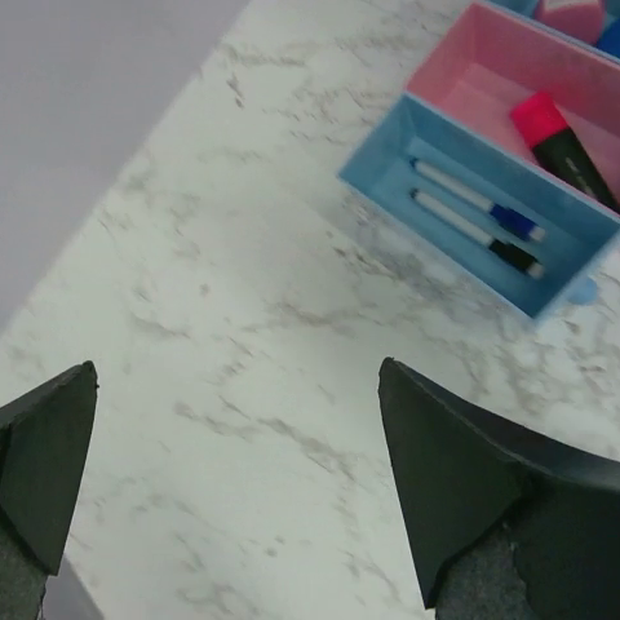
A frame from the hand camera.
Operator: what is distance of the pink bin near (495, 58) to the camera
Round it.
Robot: 0.37 meters
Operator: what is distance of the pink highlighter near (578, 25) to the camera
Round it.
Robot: 0.34 meters
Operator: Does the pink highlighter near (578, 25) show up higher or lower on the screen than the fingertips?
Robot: Higher
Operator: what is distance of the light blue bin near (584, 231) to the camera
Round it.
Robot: 0.33 meters
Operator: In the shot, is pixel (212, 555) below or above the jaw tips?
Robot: Below
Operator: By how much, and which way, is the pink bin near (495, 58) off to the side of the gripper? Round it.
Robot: 0.19 meters to the right
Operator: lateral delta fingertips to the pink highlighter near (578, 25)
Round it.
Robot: 0.23 meters to the right
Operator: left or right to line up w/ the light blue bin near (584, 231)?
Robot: Right
